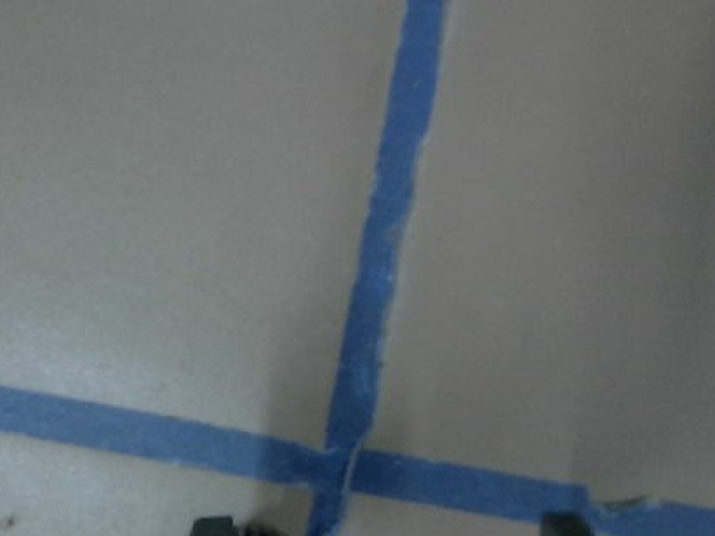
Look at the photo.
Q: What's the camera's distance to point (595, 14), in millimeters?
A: 181
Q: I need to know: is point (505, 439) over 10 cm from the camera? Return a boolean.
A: True
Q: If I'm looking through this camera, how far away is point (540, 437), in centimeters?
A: 18.2
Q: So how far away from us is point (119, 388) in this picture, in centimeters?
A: 18.0
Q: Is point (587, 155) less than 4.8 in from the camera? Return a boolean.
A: False
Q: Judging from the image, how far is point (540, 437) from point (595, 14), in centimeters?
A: 9.5
